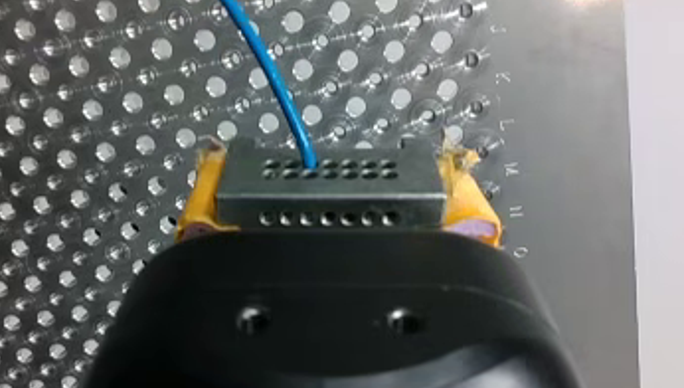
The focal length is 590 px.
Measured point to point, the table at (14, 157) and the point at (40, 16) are 69 millimetres apart.
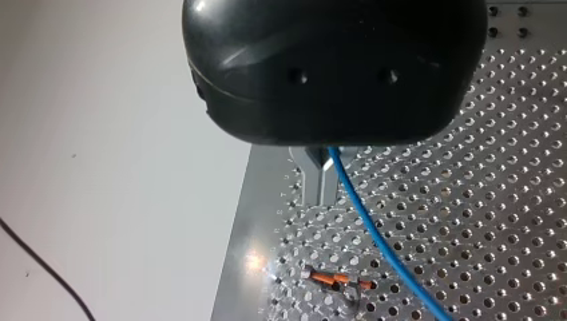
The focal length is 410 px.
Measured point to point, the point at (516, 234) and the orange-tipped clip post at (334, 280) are 228 millimetres apart.
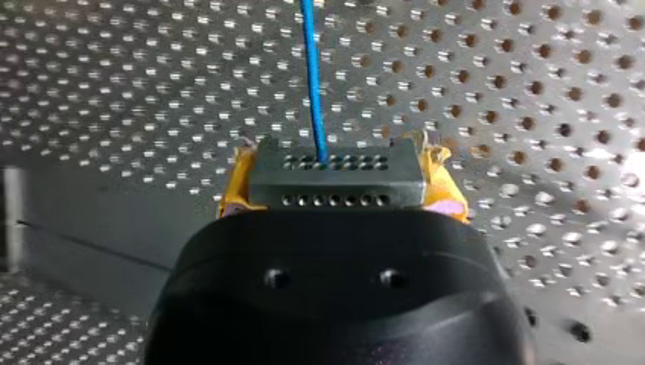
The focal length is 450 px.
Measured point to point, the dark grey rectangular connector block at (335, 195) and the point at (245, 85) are 219 millimetres apart.
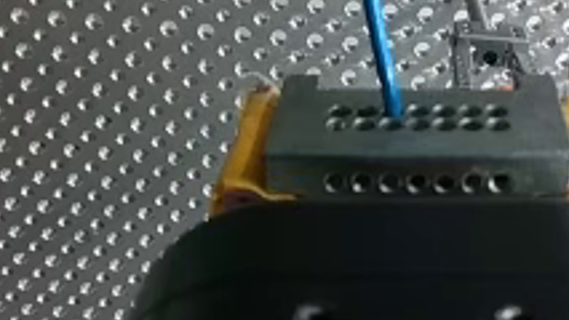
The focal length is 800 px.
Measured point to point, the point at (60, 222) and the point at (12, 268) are 50 millimetres apart.
